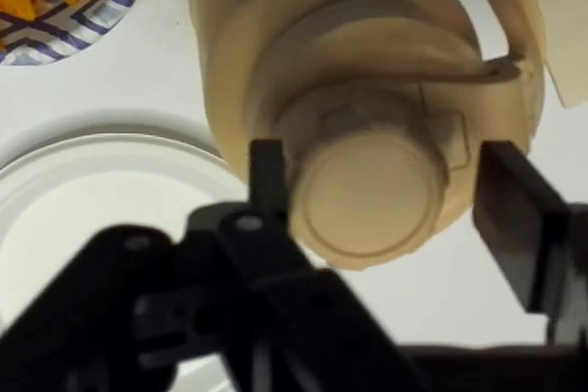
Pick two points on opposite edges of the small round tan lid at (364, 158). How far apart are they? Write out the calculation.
True size ≈ 4.0 cm
Opposite edges: (357, 96), (376, 263)
Size in pixels = √((376 − 357)² + (263 − 96)²) = 168 px
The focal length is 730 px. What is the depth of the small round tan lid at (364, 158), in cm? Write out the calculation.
Depth = focal length × true size / size in pixels = 730 × 4.0 / 168 = 17.4 cm
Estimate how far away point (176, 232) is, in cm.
46.3
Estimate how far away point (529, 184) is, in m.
0.141
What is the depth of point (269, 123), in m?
0.190
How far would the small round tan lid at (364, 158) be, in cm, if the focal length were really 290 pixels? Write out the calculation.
Depth = focal length × true size / size in pixels = 290 × 4.0 / 168 = 6.9 cm
